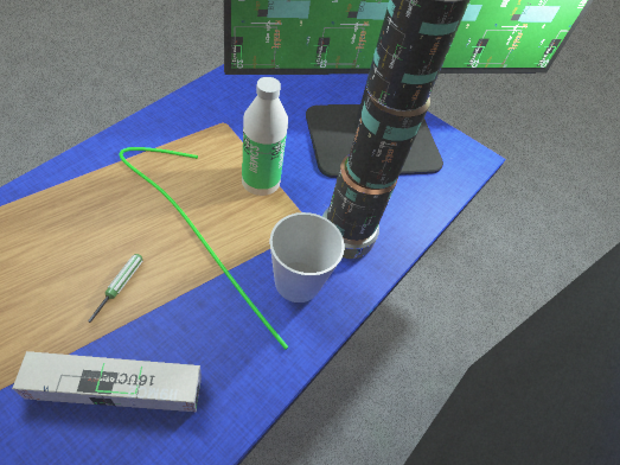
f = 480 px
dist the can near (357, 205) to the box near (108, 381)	354 millimeters
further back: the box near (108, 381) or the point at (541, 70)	The point at (541, 70)
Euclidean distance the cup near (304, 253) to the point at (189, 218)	177 millimeters
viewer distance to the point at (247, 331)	611 millimeters
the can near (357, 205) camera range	607 millimeters
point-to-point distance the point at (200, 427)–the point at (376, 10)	565 millimeters
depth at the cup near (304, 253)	662 millimeters
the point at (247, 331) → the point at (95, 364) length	182 millimeters
